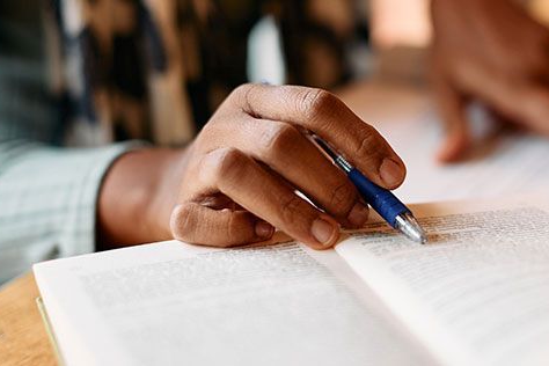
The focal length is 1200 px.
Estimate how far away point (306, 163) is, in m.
0.561
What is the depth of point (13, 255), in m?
0.703
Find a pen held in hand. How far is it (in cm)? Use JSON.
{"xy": [377, 196], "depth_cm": 56.3}
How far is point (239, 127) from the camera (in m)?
0.577
